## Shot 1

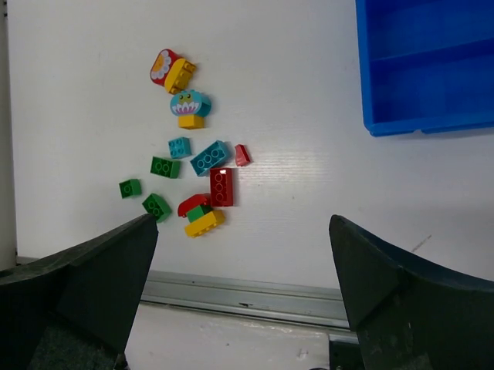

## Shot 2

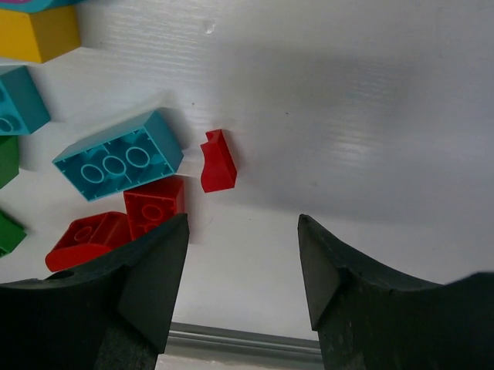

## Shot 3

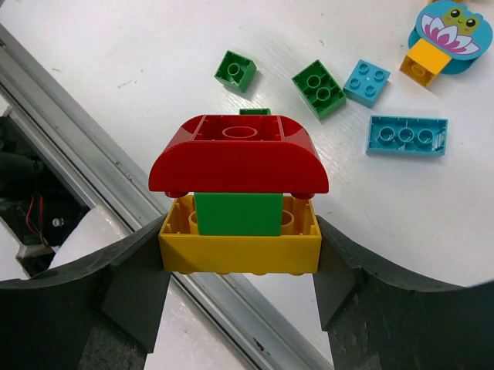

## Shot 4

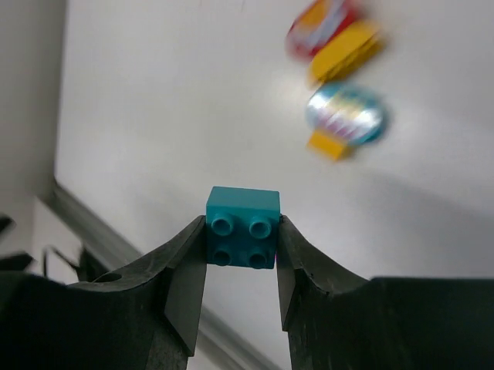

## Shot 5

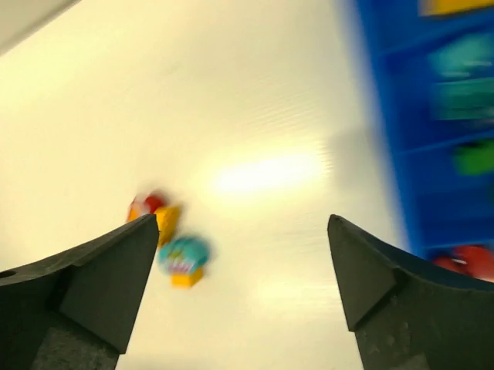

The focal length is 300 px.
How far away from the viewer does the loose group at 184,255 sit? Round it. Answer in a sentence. The loose group at 184,255 has a depth from the camera of 40 cm.
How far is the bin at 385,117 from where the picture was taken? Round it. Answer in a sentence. The bin at 385,117 has a depth from the camera of 25 cm.
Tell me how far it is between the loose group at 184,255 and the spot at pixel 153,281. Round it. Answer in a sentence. A string stretched from the loose group at 184,255 to the spot at pixel 153,281 would measure 11 cm.
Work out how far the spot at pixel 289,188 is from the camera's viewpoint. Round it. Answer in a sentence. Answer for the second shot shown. The image puts the spot at pixel 289,188 at a depth of 20 cm.
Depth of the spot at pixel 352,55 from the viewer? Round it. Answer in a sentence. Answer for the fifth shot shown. The camera depth at the spot at pixel 352,55 is 30 cm.
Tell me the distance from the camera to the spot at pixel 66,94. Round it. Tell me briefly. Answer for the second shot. The depth of the spot at pixel 66,94 is 17 cm.
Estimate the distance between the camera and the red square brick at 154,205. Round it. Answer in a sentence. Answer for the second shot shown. The distance between the lens and the red square brick at 154,205 is 18 cm.
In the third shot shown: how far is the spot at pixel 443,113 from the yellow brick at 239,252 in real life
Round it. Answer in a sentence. Between the yellow brick at 239,252 and the spot at pixel 443,113, the distance is 26 cm.
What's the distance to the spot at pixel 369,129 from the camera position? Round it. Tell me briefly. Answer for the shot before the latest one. The depth of the spot at pixel 369,129 is 24 cm.
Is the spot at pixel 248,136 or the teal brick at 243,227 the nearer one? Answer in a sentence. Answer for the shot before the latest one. Of the teal brick at 243,227 and the spot at pixel 248,136, the one nearer the lens is the teal brick at 243,227.
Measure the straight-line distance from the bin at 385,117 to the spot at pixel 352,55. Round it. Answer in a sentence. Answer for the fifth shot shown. Measured point to point, the bin at 385,117 and the spot at pixel 352,55 are 9 cm apart.
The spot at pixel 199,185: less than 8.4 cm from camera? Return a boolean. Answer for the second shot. false
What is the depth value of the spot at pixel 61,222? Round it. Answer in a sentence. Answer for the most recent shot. The image puts the spot at pixel 61,222 at a depth of 53 cm.
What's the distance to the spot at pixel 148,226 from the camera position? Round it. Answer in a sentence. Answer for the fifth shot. The z-distance from the camera to the spot at pixel 148,226 is 14 cm.
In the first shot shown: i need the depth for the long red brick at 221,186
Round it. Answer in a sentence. The long red brick at 221,186 has a depth from the camera of 49 cm.
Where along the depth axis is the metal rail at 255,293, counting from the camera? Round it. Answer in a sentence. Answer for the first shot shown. Looking through the camera, the metal rail at 255,293 is about 51 cm away.
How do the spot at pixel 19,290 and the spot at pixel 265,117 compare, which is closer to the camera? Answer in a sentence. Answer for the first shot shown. Between the spot at pixel 19,290 and the spot at pixel 265,117, the one closer to the camera is the spot at pixel 19,290.
